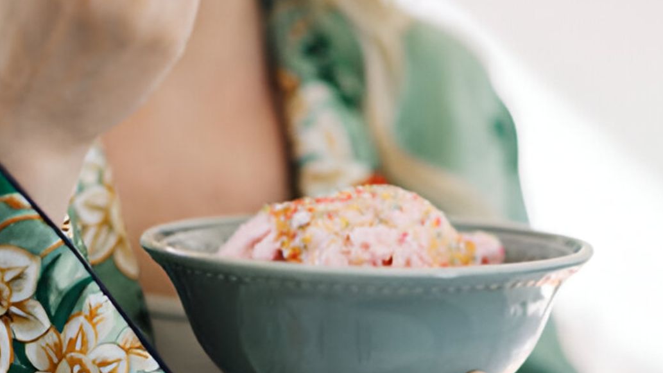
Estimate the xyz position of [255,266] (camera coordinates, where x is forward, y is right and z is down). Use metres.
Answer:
(0.36, -0.04, 0.04)

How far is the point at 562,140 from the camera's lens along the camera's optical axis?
124cm

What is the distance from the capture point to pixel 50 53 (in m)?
0.33

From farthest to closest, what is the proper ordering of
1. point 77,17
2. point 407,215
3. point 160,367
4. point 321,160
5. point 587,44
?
1. point 587,44
2. point 321,160
3. point 407,215
4. point 160,367
5. point 77,17

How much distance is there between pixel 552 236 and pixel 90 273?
0.91 feet

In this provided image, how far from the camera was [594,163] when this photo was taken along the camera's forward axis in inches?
49.1

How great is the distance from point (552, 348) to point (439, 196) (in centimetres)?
21

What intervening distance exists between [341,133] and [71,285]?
47 centimetres

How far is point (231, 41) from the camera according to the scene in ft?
2.85

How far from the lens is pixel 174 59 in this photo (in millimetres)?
360

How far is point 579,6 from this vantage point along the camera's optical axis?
3.94ft

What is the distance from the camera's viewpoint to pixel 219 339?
0.40 metres

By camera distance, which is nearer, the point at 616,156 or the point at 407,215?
the point at 407,215

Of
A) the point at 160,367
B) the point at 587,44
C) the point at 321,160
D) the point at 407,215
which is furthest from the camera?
the point at 587,44

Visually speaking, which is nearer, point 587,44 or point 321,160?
point 321,160

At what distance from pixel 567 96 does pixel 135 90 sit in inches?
39.7

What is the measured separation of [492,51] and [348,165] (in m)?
0.51

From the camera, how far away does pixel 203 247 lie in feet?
1.62

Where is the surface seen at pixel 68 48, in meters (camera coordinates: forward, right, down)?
(0.33, -0.11, -0.06)

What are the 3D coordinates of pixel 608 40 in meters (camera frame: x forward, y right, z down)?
(1.22, 0.45, -0.24)

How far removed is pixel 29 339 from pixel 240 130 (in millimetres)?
481

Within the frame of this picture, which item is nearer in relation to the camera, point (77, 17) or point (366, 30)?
point (77, 17)

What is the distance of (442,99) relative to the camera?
91cm
